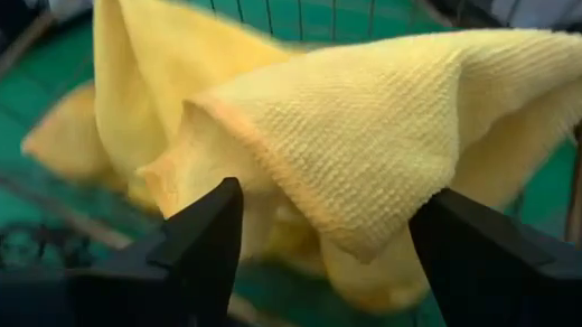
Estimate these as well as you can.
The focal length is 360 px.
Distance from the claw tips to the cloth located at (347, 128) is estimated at 3cm.
